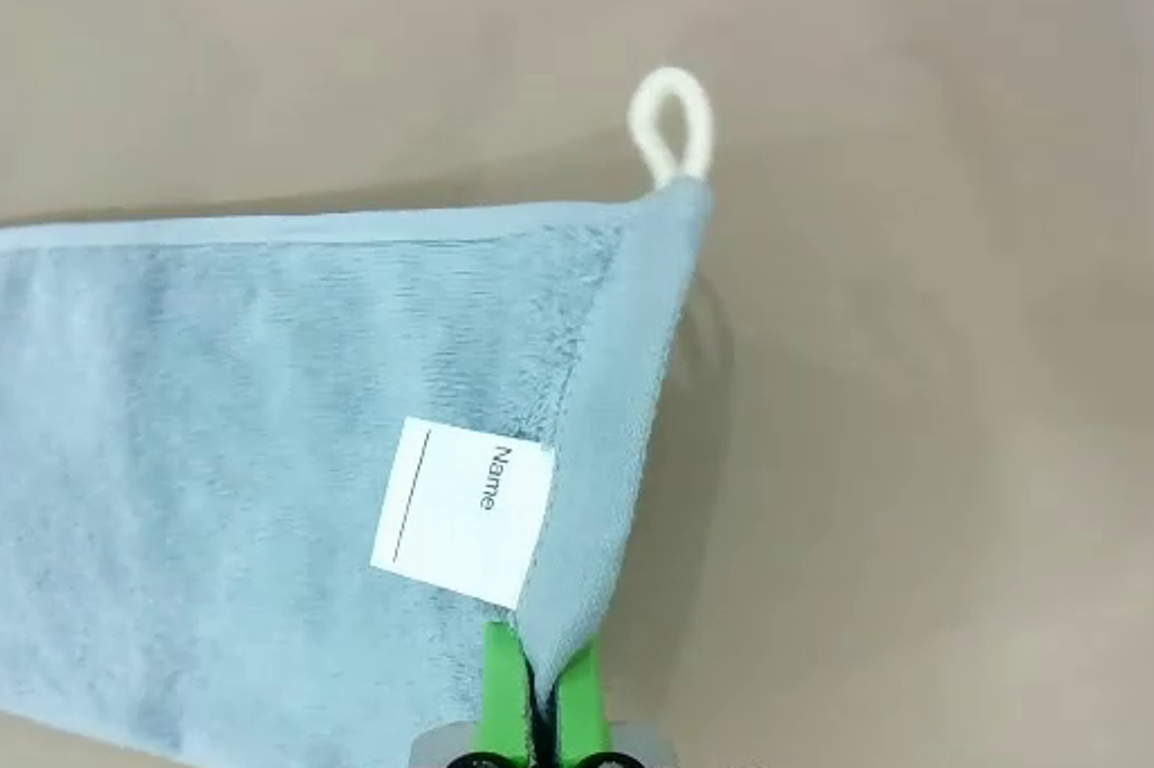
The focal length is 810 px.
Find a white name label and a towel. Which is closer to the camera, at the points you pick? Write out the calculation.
White name label: pixel (465, 499), depth ≈ 14.2 cm
Towel: pixel (106, 443), depth ≈ 21.5 cm
Comparison: 14.2 < 21.5
Closer to the camera: white name label
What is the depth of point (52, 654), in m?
0.230
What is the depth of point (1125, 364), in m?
0.206
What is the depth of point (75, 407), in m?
0.221
